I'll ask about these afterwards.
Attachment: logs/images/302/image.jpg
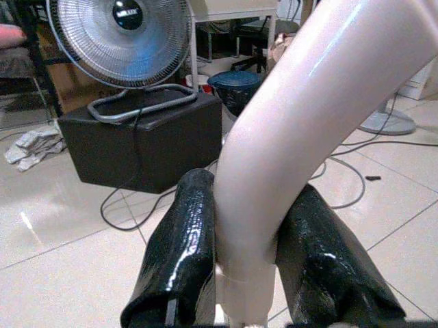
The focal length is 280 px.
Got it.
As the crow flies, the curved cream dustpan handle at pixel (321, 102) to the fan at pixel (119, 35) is ninety-three centimetres.
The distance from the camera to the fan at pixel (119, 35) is eighty-four centimetres.
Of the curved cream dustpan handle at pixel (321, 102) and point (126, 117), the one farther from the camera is point (126, 117).
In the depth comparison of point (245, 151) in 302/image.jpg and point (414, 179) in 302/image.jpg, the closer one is point (245, 151) in 302/image.jpg.
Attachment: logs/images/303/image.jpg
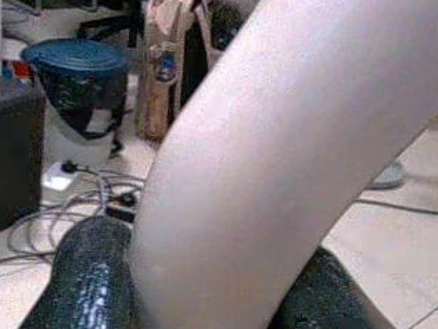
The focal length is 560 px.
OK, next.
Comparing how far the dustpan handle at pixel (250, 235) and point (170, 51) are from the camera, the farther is point (170, 51).
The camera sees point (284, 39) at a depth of six centimetres.
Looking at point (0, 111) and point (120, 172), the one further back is point (120, 172).
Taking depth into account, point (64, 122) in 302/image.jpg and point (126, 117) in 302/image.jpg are twenty-three centimetres apart.
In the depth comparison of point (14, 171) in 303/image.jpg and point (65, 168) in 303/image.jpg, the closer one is point (14, 171) in 303/image.jpg.
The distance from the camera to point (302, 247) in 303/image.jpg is seven centimetres.
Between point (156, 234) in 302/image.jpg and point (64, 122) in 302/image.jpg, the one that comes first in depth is point (156, 234) in 302/image.jpg.
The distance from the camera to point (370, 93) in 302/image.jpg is six centimetres.
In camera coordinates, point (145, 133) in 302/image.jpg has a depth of eighty-eight centimetres.
